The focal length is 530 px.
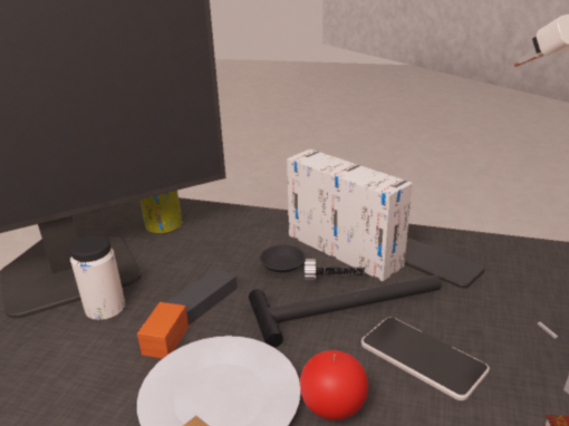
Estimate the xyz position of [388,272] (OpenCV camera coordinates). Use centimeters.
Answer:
(17.5, 10.0, 88.8)

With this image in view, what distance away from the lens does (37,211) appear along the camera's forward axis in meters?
0.849

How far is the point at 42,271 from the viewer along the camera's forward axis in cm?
92.2

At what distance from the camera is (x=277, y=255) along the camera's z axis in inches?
37.51

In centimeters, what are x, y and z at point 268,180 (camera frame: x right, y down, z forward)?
(-8.8, -17.8, 290.4)

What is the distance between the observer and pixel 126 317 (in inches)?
32.26

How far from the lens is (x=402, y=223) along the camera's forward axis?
0.865m

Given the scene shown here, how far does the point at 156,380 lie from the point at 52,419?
132mm

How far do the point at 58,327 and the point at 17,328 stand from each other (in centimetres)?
6.4

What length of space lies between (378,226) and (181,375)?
1.238ft

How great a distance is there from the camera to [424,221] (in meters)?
2.451

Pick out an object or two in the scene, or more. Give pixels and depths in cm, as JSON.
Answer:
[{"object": "phone", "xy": [442, 264], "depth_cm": 90.8}, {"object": "jar", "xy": [97, 277], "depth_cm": 77.3}, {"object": "bolt", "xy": [331, 271], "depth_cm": 87.7}, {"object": "box", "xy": [349, 212], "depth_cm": 88.3}]

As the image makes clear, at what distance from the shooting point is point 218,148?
3.153ft

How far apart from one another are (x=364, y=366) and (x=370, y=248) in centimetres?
22.4

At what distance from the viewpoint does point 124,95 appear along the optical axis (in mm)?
843
